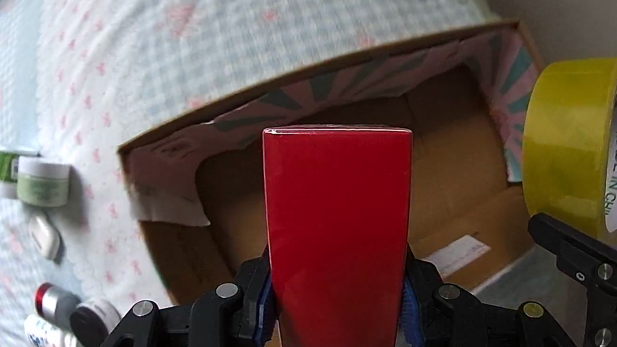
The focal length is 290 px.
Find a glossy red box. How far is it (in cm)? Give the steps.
Pixel: (336, 243)
Edges: (268, 258), (405, 258)
Size in pixels = 405 - 268 = 137 px
Actual size: about 4.0 cm
Distance from the camera = focal length * actual size / size in pixels = 290 * 4.0 / 137 = 8.5 cm
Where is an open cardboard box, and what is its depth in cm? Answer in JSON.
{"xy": [461, 200], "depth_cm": 27.0}
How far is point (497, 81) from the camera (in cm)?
24.1
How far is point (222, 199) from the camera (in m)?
0.24
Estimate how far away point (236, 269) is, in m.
0.23
